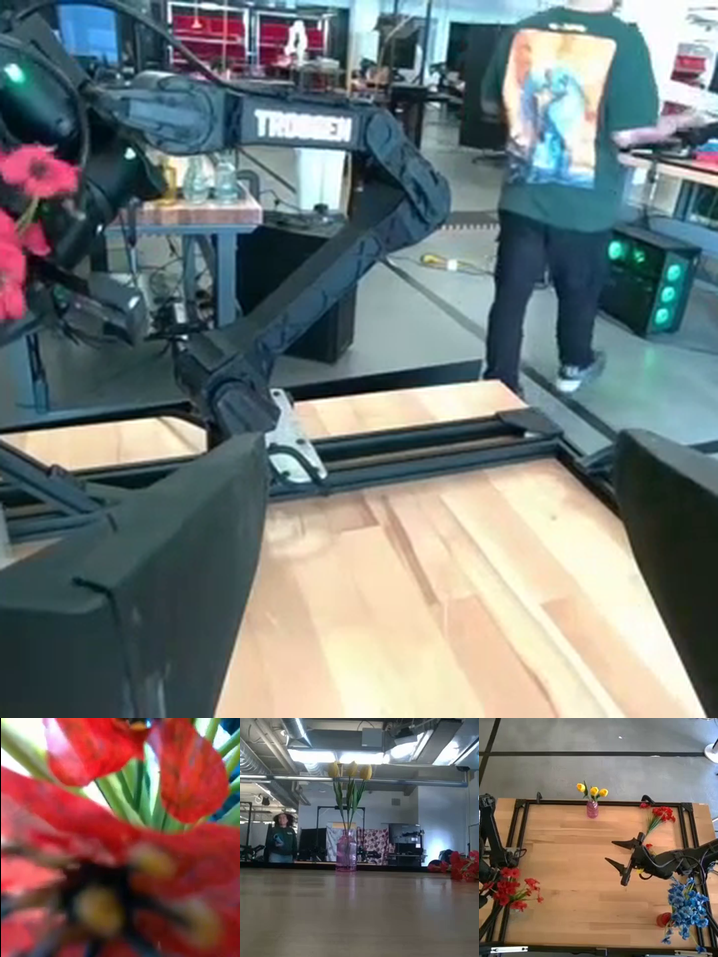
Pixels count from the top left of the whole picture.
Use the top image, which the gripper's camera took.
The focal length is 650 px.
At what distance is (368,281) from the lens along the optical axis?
3.73 m

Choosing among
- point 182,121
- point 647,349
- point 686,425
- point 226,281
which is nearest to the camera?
point 182,121

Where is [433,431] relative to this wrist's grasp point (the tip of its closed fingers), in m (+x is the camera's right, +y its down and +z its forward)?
(0.076, 0.067, 0.647)

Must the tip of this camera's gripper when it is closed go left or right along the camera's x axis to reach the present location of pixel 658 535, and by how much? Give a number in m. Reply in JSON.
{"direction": "right", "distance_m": 0.030}

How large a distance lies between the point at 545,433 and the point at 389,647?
1.152 feet

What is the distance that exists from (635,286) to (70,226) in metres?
3.36

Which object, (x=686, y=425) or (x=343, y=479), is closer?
(x=343, y=479)

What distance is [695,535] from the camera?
0.267ft

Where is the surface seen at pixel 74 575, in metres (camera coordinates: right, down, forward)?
(-0.027, 0.021, 0.062)

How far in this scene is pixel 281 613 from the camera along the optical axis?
524 mm

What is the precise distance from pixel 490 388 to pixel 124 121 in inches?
23.25

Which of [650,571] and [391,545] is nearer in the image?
[650,571]

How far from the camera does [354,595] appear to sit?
0.54m

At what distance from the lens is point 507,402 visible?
2.788 feet

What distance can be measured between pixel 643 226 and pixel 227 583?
375.7 cm

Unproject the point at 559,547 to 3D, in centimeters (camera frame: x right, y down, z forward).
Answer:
(19.1, 17.9, 61.0)

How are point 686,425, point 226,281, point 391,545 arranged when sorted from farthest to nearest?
point 686,425 > point 226,281 > point 391,545

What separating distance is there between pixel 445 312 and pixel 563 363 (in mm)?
827

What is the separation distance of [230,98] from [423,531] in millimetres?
418

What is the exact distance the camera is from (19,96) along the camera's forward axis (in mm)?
402

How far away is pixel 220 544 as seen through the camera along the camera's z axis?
0.08 meters

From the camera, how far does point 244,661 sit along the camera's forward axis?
48.0 cm

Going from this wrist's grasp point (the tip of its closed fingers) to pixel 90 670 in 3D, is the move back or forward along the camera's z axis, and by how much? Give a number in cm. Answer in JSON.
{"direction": "back", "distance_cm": 5.3}

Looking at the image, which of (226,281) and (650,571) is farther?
(226,281)

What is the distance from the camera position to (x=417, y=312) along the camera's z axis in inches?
132.65

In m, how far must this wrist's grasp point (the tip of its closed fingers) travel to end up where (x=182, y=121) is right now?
0.43

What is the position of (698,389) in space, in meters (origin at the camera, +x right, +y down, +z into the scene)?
(1.494, 0.136, 2.794)
